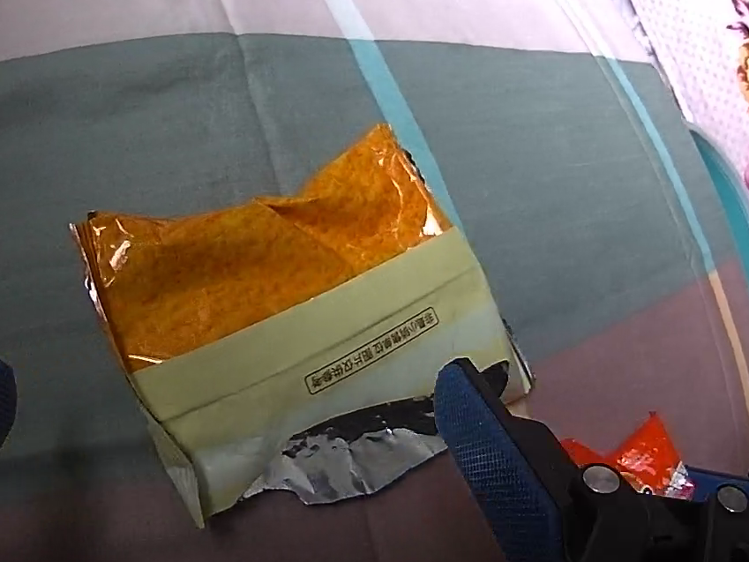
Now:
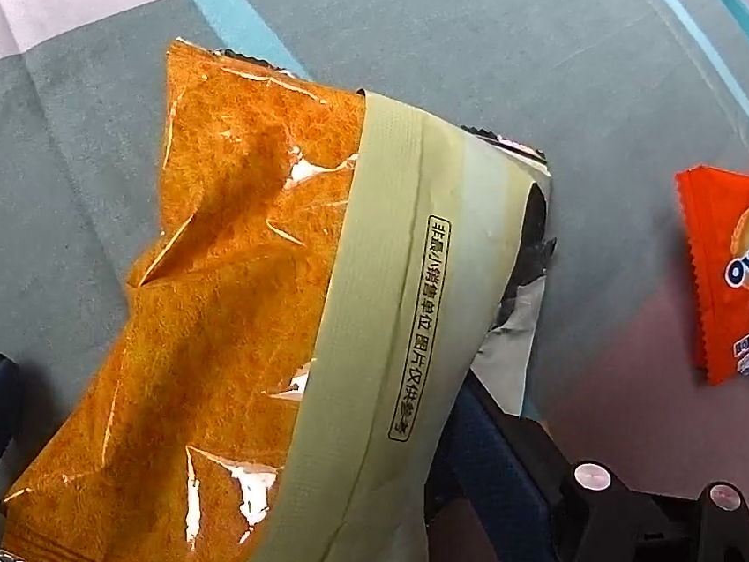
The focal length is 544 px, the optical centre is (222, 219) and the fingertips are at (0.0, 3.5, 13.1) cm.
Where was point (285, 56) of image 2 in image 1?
[401, 103]
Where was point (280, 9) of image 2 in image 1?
[401, 72]
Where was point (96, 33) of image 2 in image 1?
[286, 42]
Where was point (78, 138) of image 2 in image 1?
[268, 103]
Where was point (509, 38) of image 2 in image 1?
[537, 141]
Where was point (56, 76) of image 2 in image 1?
[257, 58]
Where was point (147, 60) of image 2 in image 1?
[317, 73]
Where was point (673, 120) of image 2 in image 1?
[638, 232]
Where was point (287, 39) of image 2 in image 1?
[403, 92]
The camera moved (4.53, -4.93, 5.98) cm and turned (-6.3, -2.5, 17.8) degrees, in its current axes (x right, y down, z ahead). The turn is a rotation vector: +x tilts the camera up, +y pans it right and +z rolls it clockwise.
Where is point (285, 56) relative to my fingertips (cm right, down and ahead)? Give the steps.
Match in image 1: (401, 103)
Lens distortion: too large to triangulate
Depth by eye: about 15.0 cm
Right of the camera: about 1.8 cm
Down from the camera: about -4.7 cm
Offset = (right, down, depth) - fingertips = (1.8, -4.7, 15.0) - (0.0, 3.5, 13.1) = (1.8, -8.2, 1.9) cm
Is that point where the fingertips would close? no
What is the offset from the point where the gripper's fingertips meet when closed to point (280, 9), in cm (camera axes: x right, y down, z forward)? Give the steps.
Match in image 1: (401, 72)
Lens distortion: too large to triangulate
Depth by eye: about 15.6 cm
Right of the camera: about 1.8 cm
Down from the camera: about -6.4 cm
Offset = (right, down, depth) - fingertips = (1.8, -6.4, 15.6) - (0.0, 3.5, 13.1) = (1.8, -9.9, 2.5) cm
Is that point where the fingertips would close? no
